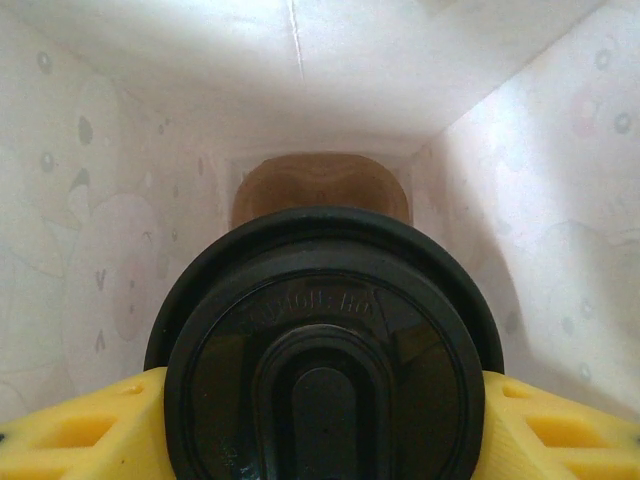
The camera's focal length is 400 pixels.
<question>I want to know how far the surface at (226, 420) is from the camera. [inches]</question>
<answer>3.2 inches</answer>
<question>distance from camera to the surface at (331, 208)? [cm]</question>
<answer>9.1 centimetres</answer>
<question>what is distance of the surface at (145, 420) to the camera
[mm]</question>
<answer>75 millimetres</answer>
